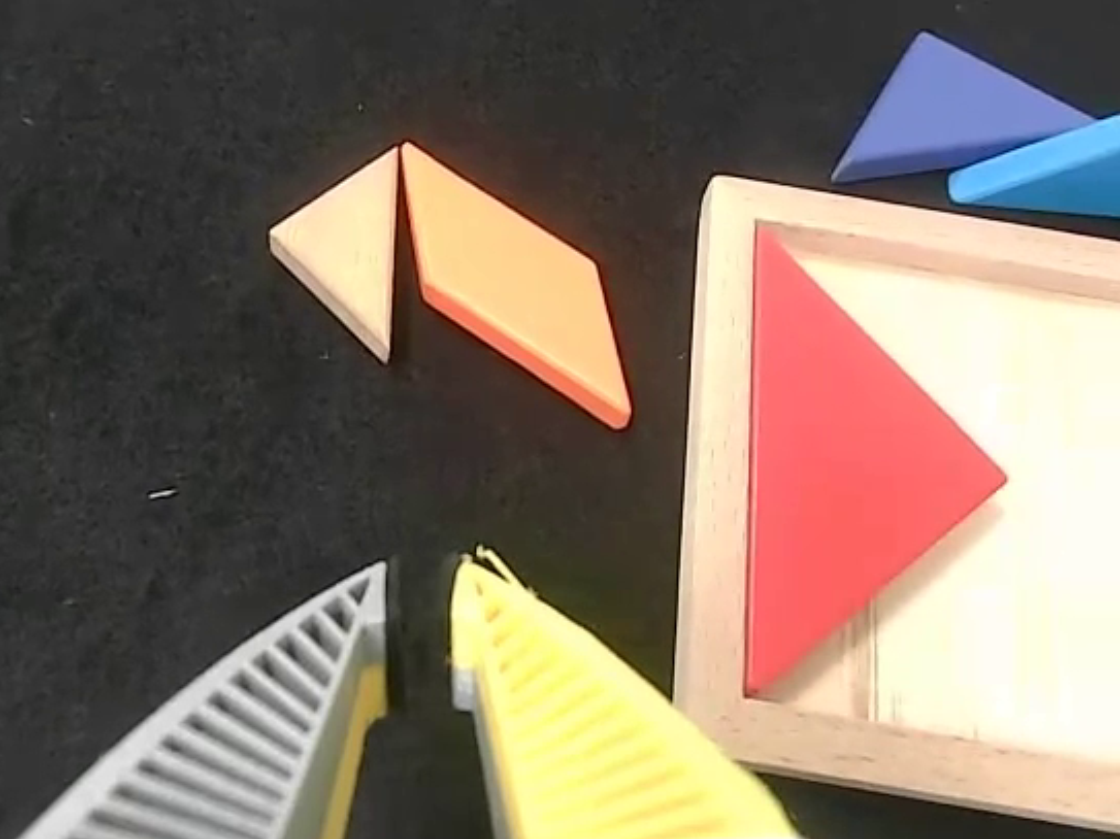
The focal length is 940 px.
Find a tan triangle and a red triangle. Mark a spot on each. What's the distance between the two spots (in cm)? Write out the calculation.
Tan triangle: at (337, 242), depth: about 18.8 cm
Red triangle: at (865, 468), depth: about 17.7 cm
Gap across the image: about 11.0 cm
Depth gap = 18.8 - 17.7 = 1.1 cm
Distance = sqrt(gap across the image^2 + depth gap^2) = sqrt(11.0^2 + 1.1^2) = 11.1 cm
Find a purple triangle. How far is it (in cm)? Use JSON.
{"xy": [947, 112], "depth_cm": 20.8}
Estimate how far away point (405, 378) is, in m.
0.185
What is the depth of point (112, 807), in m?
0.089
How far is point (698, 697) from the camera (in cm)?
16.1
